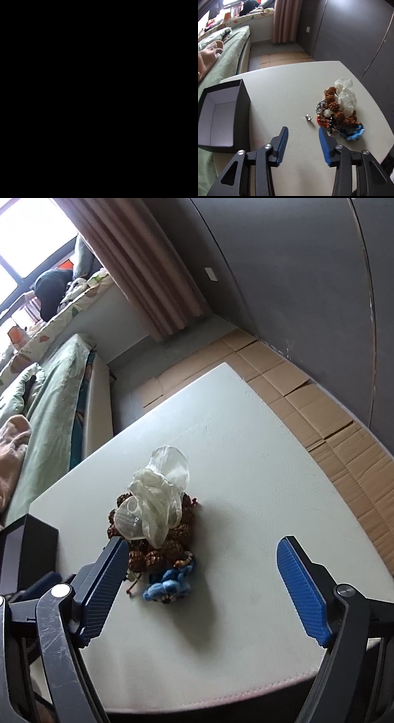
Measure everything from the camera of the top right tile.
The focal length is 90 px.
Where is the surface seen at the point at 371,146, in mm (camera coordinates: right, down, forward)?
(166, 104, 133)

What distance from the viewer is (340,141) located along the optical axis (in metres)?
0.146

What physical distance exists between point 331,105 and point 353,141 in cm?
9.2

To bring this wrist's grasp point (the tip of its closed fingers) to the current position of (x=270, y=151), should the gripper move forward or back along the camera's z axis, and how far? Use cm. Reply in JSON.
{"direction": "back", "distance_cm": 5.7}

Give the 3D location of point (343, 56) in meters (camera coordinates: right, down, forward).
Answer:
(0.398, -0.366, 0.673)

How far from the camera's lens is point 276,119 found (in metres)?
0.165

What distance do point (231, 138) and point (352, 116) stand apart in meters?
0.236

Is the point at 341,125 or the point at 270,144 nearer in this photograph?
the point at 270,144

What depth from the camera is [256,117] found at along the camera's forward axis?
16.4cm

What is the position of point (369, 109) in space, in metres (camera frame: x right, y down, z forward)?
(0.201, 0.029, 0.193)

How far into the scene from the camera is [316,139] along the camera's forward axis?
0.484ft

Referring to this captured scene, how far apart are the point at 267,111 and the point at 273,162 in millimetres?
123

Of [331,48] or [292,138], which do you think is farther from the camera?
[331,48]

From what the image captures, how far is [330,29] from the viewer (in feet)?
2.275

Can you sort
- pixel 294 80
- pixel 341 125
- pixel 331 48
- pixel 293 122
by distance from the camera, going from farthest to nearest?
pixel 331 48, pixel 294 80, pixel 293 122, pixel 341 125

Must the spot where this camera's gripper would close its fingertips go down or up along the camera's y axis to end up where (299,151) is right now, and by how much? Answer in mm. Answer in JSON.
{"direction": "down", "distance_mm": 42}

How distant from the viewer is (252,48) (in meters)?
1.309

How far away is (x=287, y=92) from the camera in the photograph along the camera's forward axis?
8.13 inches

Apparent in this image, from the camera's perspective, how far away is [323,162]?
0.122m

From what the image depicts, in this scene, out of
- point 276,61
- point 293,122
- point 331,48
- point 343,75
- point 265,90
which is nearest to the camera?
point 293,122

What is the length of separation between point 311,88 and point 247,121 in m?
0.158

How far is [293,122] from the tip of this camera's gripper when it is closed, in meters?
0.041

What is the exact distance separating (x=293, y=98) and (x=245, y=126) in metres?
0.111

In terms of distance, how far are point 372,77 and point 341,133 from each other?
0.571m

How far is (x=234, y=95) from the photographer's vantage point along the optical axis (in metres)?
0.160

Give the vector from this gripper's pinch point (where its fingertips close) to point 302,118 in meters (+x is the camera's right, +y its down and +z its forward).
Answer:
(0.002, -0.006, 0.044)
